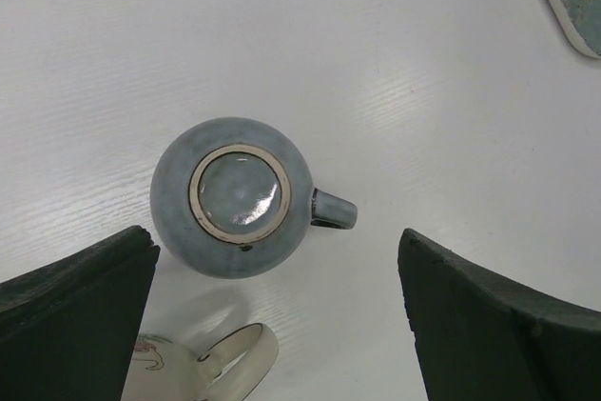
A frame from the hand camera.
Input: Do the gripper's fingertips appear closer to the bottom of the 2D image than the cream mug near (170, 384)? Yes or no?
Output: No
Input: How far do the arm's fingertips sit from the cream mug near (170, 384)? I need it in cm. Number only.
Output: 11.2
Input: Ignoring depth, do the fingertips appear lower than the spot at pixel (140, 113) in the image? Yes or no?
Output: Yes
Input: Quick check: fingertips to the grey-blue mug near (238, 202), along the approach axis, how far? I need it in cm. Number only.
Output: 5.0
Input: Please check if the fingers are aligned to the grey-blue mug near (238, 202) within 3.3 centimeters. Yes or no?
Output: No
